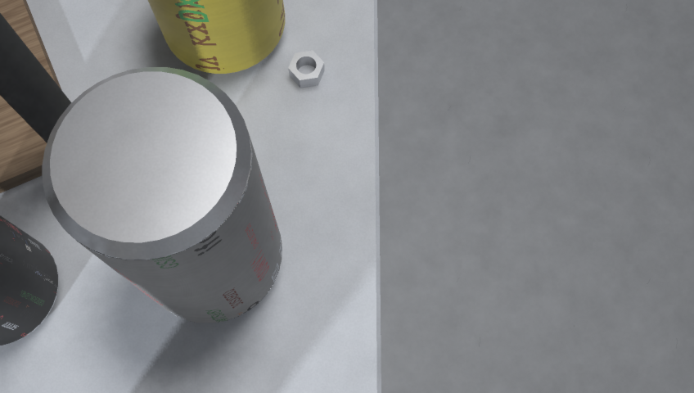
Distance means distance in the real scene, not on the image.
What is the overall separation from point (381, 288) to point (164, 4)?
1.000 m

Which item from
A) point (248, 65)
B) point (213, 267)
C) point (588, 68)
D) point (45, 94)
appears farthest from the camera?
point (588, 68)

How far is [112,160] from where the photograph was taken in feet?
0.722

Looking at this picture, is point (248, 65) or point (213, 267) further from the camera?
point (248, 65)

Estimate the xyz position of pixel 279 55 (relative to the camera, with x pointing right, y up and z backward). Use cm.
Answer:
(-3.5, 7.4, -37.2)

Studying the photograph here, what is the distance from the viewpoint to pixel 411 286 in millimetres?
1272

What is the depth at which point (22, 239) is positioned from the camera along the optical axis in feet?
0.977

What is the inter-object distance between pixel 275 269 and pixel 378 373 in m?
0.066

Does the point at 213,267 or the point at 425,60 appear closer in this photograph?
the point at 213,267

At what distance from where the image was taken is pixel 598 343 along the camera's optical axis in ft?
4.061

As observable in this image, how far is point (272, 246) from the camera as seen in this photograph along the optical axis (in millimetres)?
297

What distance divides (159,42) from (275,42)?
64mm

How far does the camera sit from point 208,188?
217 millimetres

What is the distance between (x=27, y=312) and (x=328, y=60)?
188mm

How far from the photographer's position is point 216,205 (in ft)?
0.707

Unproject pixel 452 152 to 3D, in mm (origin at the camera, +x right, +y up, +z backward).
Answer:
(203, 84, -1360)

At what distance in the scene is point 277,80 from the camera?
36.7 centimetres

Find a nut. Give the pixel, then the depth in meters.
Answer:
(304, 60), 0.366 meters
